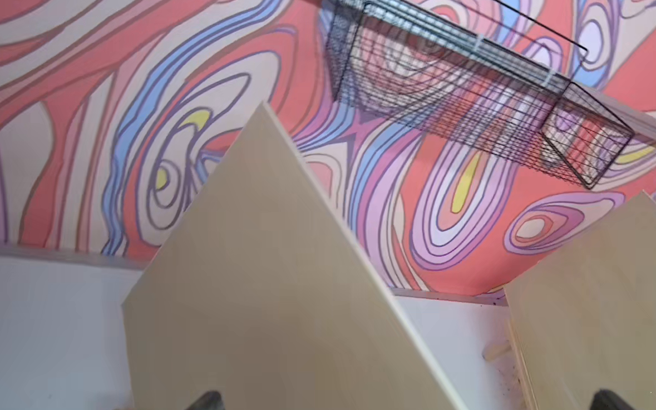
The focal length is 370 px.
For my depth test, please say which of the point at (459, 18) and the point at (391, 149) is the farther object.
The point at (391, 149)
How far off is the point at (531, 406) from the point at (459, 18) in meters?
0.54 m
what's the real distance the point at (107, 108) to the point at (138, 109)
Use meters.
0.03 m
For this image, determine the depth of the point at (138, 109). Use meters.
0.54 m
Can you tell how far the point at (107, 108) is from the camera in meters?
0.54 m
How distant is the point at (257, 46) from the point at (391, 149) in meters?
0.24 m
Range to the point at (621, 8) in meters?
0.50 m
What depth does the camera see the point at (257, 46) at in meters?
0.51 m
